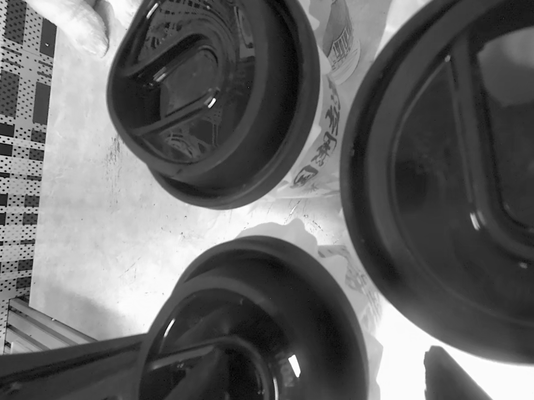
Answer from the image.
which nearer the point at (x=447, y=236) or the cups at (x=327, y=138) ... The point at (x=447, y=236)
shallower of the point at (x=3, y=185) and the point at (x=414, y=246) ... The point at (x=414, y=246)
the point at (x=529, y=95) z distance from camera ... 5.2 centimetres
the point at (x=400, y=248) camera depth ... 6.2 centimetres
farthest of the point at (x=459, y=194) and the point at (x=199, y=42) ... The point at (x=199, y=42)
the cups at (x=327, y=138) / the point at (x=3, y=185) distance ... 64.1 centimetres
